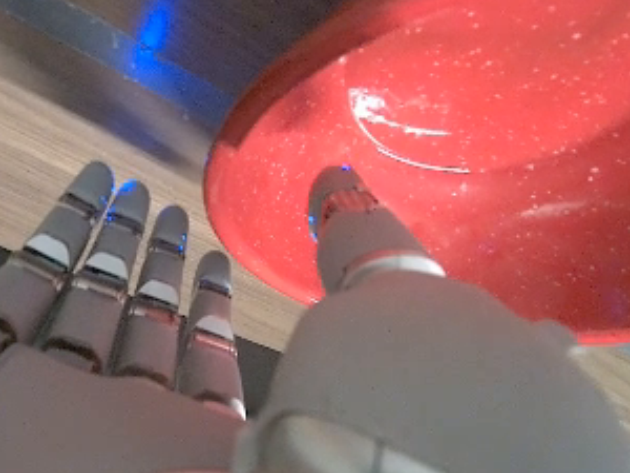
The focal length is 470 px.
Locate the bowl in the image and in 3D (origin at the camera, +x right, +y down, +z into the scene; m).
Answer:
[555,112], at (0.070, -0.034, 0.175)

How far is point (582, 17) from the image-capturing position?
0.503ft

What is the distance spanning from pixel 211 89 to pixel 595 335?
160mm

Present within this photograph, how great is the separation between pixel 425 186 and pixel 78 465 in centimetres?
15.9

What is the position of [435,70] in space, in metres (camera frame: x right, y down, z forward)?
(0.033, -0.045, 0.159)

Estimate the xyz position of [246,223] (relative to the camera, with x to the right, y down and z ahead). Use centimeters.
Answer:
(-2.2, -0.4, 14.8)

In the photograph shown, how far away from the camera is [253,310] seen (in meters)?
0.400

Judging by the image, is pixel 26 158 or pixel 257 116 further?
pixel 26 158

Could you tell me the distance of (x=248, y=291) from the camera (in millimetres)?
361

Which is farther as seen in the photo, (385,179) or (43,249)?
(385,179)

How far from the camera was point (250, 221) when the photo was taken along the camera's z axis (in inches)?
5.91

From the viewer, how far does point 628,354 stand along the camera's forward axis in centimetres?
38.3

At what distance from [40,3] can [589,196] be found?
193mm

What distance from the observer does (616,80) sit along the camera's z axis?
0.170 m

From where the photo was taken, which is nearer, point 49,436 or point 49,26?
point 49,436

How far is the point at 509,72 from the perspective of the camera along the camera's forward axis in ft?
0.539

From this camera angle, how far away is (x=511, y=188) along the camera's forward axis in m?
0.192
